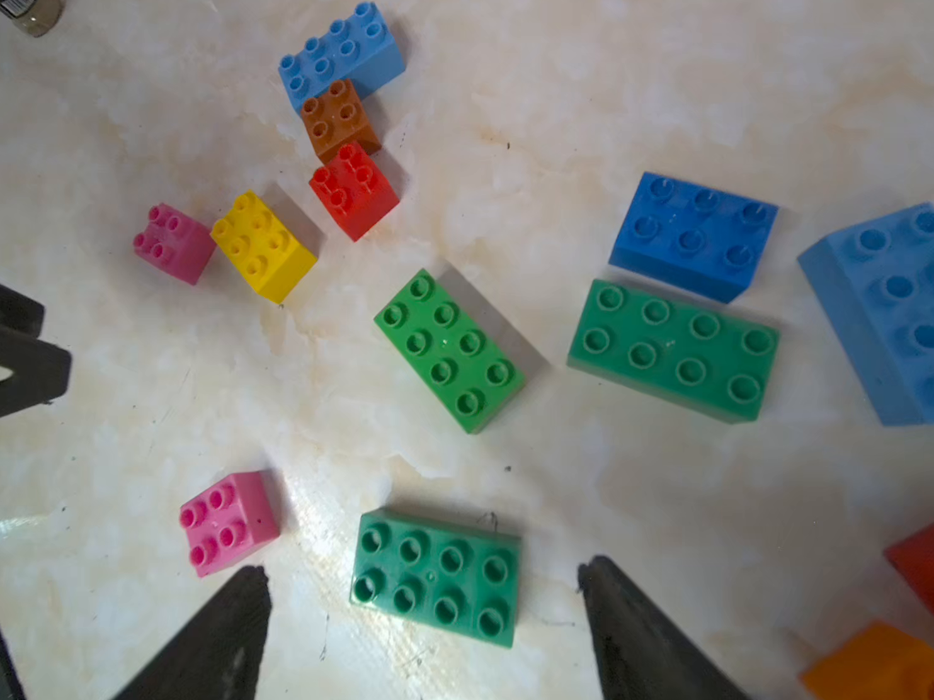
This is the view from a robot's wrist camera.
1. Which is closer to the hand's fingertips, the yellow brick at <253, 238> or the blue brick at <694, 232>?
blue brick
2. My fingers vs the long green brick at <438, 573>: how far apart, left to right (cm)? Number only. Count right as positive.
0.3
3. 9.2 centimetres forward along the gripper axis — would that still leave it short of the long green brick at <438, 573>?
nope
